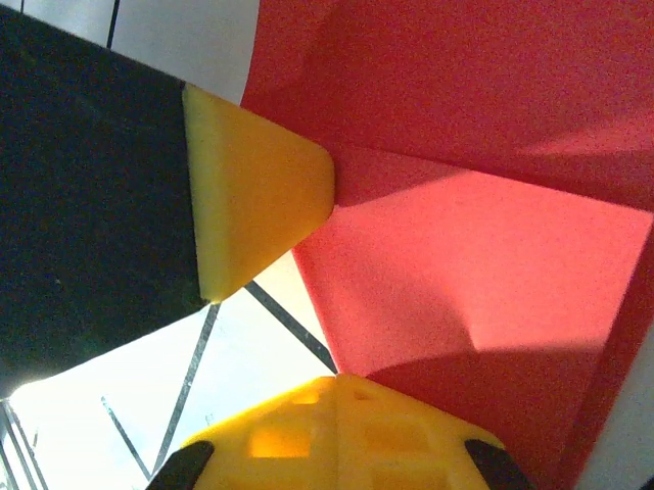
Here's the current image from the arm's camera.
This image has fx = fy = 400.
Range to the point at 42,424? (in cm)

It's about 22.7 cm away.

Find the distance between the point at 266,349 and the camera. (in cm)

About 11.1 cm.

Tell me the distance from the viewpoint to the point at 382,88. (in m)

It's 0.084 m away.

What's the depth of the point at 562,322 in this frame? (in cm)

6.7 cm from the camera.

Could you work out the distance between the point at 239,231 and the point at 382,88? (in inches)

The distance is about 1.7 in.

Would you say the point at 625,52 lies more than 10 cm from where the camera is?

No

